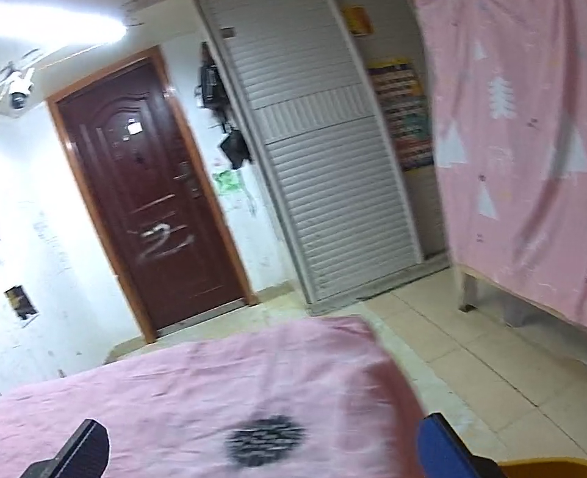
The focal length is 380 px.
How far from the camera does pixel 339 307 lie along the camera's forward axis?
218.3 centimetres

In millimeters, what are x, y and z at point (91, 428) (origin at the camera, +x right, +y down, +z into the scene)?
(-59, 53, 87)

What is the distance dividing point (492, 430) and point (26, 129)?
126.39 inches

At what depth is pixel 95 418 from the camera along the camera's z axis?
0.996 ft

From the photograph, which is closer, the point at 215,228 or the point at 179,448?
the point at 179,448

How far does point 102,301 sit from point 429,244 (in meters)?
2.338

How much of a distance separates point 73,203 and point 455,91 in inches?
96.84

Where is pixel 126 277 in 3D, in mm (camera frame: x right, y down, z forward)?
(-1213, 250, 2540)

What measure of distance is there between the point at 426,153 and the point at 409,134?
16.2cm

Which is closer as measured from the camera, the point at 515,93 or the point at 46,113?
the point at 515,93

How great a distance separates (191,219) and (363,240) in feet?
3.993

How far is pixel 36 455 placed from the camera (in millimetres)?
255

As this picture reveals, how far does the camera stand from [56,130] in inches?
88.86

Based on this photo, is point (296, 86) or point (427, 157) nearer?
point (296, 86)

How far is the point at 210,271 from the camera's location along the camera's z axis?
268.7cm

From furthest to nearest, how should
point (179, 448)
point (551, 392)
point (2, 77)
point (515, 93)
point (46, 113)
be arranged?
point (46, 113) → point (2, 77) → point (515, 93) → point (551, 392) → point (179, 448)

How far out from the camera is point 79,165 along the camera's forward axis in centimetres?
234.6

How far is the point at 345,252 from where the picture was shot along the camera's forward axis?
217.0 cm

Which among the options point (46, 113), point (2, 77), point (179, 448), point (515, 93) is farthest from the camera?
point (46, 113)

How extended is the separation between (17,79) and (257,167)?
150.3 cm

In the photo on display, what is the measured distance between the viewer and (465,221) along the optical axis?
1.517 meters

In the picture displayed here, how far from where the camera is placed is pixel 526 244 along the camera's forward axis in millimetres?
1170

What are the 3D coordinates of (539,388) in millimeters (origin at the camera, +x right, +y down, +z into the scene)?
(885, 464, 1036)
